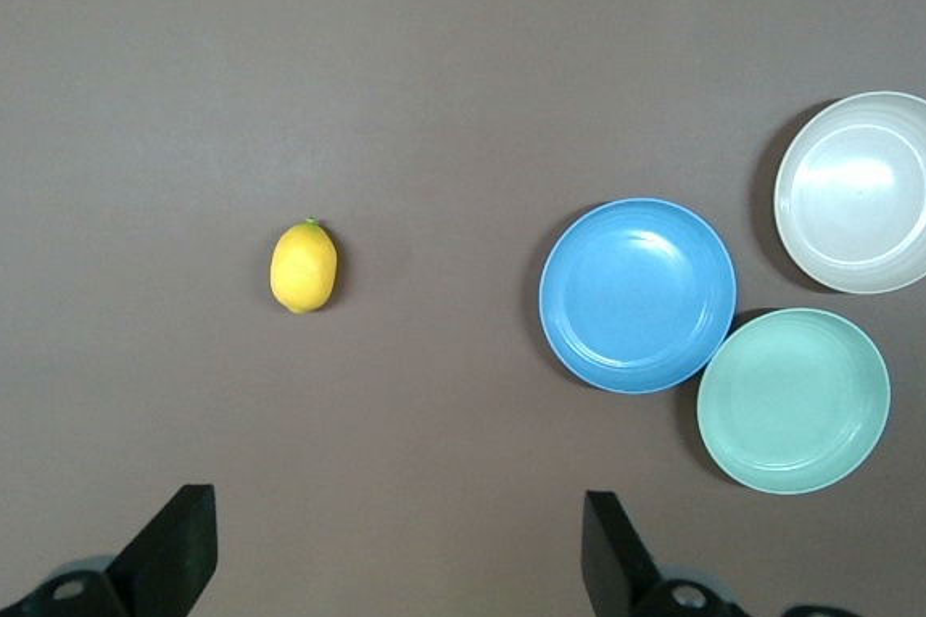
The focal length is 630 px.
Operator: To get the plate located at [636, 290] more centred, should the arm rotate the camera a bit right?
Robot: Yes.
Operator: If the plate located at [636, 290] were shoved to the right across the picture, would it head toward the middle or the edge?
Robot: The edge.
